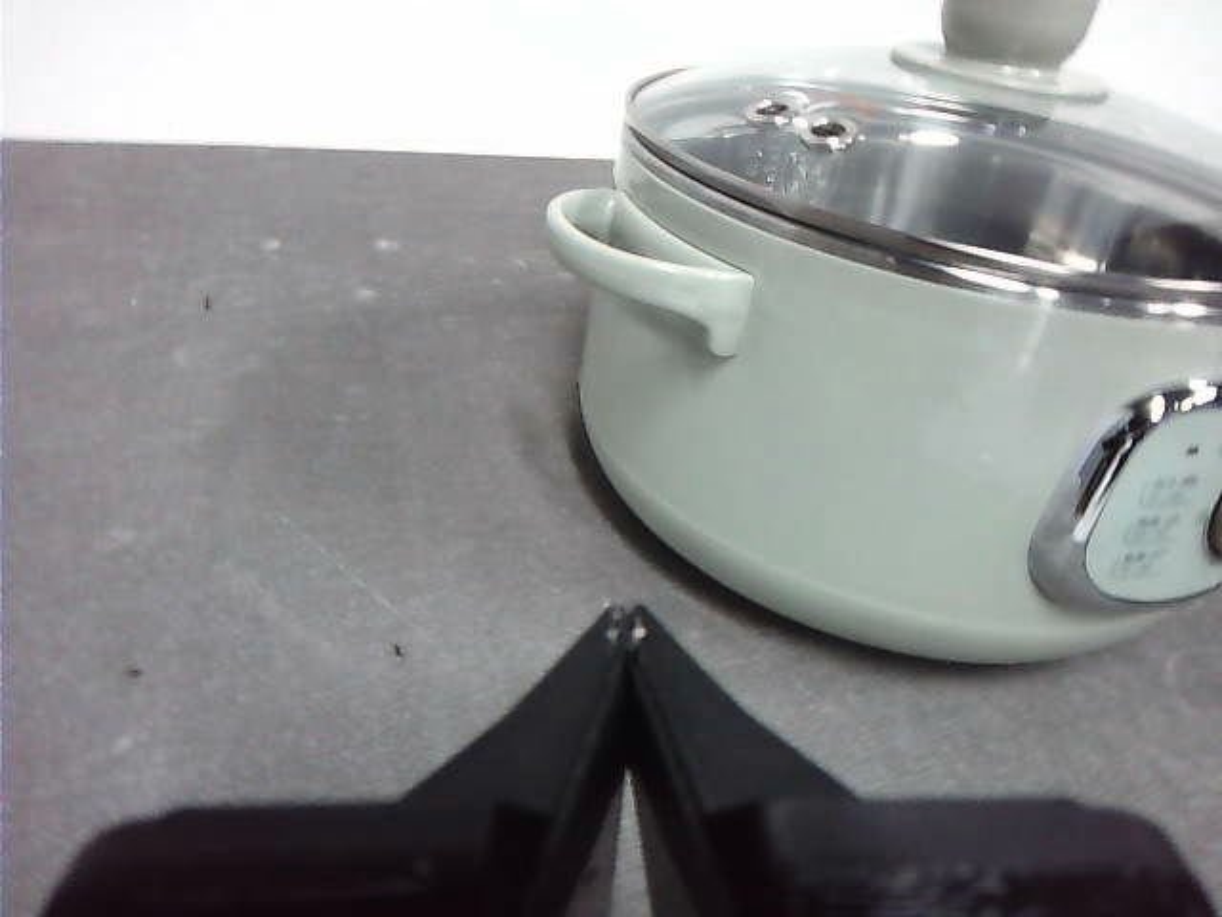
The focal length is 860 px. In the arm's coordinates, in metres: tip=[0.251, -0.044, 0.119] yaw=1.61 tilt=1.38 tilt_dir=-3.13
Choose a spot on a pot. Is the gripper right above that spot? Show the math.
Pot: at (902, 362)
Spot straight below the gripper: below the image
Gap right in the image ≈ 0.070 m
Gap up in the image ≈ 0.099 m
Image right, in the arm's axes = (cos(yaw), sin(yaw)) = (cos(1.61), sin(1.61)) = (-0.039, 0.999)
Image up, in the arm's axes = (-sin(yaw), cos(yaw)) = (-0.999, -0.039)
Move = gap right × image right + gap up × image up = 0.070 × (-0.039, 0.999) + 0.099 × (-0.999, -0.039) = (-0.102, 0.066) m
Goal = tip + move = (0.251, -0.044) + (-0.102, 0.066) = (0.149, 0.022) m
Length of the move = √((-0.102)² + 0.066²) = 0.121 m
Lined up (within 0.02 m)? 0.121 ≥ 0.02, so no
